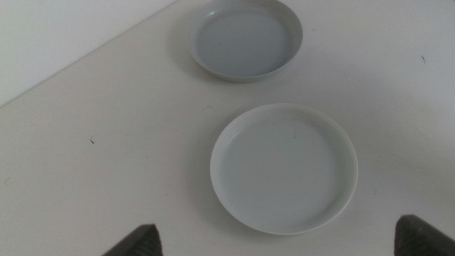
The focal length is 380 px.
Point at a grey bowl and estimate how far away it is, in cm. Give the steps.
Position in the image: (244, 38)
Edges: (189, 40), (301, 40)
Size in the image = 301 - 189 = 112 px
True size ≈ 18.9 cm
Depth = focal length · true size / size in the image = 380 · 18.9 / 112 = 64.1 cm
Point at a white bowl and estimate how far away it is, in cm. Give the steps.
Position in the image: (284, 167)
Edges: (210, 169), (357, 169)
Size in the image = 357 - 210 = 147 px
True size ≈ 18.7 cm
Depth = focal length · true size / size in the image = 380 · 18.7 / 147 = 48.3 cm
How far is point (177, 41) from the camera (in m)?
0.662
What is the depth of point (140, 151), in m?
0.530
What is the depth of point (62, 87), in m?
0.591
